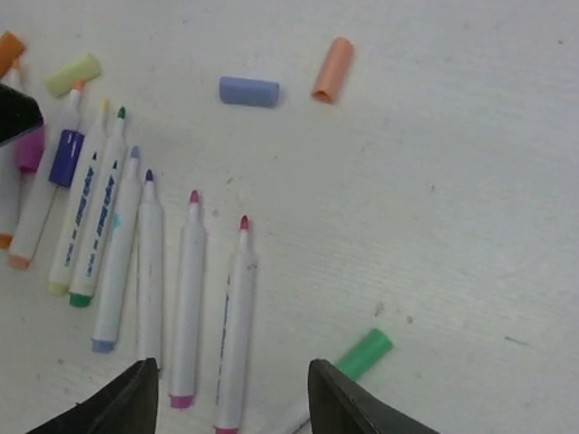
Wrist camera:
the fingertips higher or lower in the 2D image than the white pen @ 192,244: lower
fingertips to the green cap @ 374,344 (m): 0.113
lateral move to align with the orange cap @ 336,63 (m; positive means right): 0.052
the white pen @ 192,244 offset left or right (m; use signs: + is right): -0.021
